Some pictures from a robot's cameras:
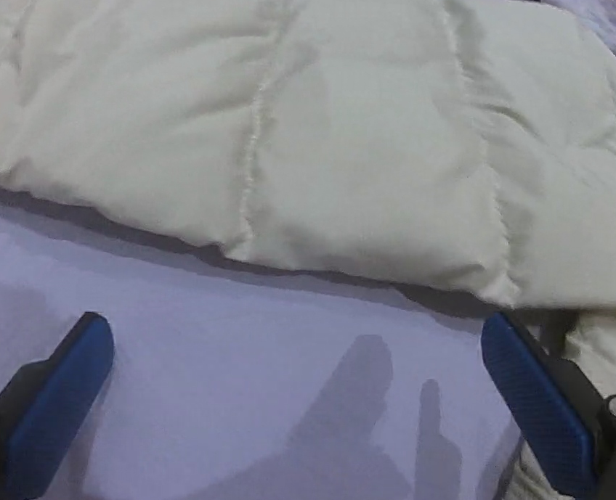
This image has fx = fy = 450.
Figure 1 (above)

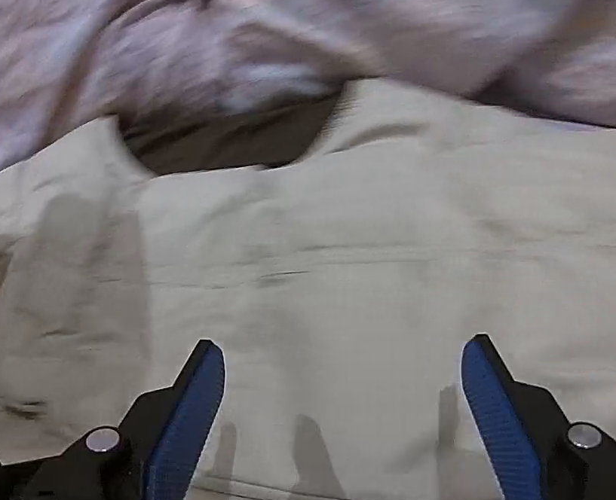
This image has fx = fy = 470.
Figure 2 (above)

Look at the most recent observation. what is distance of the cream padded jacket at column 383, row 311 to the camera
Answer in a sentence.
From where the picture was taken, the cream padded jacket at column 383, row 311 is about 20.1 cm away.
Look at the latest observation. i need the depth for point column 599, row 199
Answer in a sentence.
Relative to the camera, point column 599, row 199 sits at a depth of 22.0 cm.
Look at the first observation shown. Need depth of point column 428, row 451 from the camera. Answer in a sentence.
The distance from the camera to point column 428, row 451 is 13.1 cm.
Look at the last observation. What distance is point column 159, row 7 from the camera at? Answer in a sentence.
In camera coordinates, point column 159, row 7 has a depth of 32.6 cm.
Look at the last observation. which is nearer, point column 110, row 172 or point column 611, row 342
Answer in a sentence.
Of point column 110, row 172 and point column 611, row 342, the camera is closer to point column 611, row 342.
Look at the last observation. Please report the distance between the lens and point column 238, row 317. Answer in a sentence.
As far as I can tell, point column 238, row 317 is 21.7 cm from the camera.
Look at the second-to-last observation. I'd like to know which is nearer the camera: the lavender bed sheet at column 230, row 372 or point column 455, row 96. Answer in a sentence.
The lavender bed sheet at column 230, row 372 and point column 455, row 96 differ in depth, and the closer of them is the lavender bed sheet at column 230, row 372.
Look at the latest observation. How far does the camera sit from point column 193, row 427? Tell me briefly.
Point column 193, row 427 sits 9.8 cm from the camera.
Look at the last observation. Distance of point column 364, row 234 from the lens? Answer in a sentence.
The distance from the camera to point column 364, row 234 is 23.8 cm.
